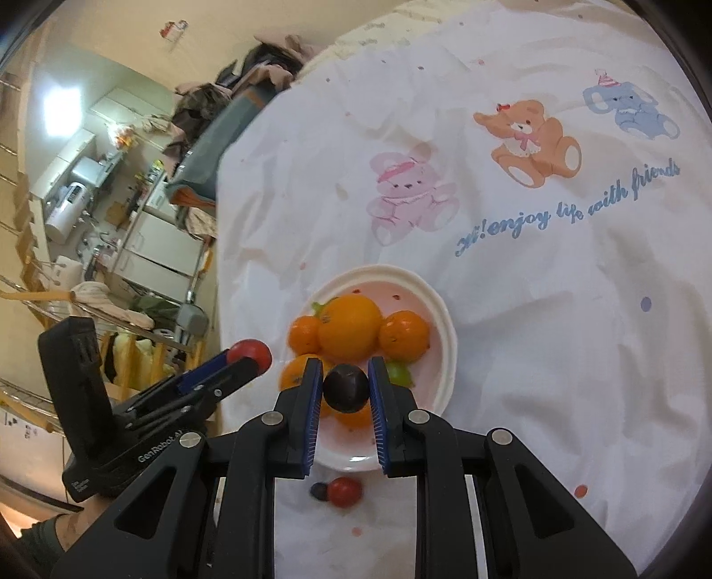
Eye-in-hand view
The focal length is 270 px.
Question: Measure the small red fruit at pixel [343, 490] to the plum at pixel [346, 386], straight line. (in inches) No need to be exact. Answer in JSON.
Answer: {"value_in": 7}

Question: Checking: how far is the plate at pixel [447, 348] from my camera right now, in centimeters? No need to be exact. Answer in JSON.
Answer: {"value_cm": 20}

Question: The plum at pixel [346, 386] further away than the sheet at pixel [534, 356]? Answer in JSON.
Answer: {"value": false}

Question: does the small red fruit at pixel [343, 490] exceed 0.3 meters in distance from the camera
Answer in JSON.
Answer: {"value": false}

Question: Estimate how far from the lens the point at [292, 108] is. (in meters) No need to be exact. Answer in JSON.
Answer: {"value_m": 0.56}

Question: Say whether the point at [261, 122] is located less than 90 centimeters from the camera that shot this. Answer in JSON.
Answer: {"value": true}

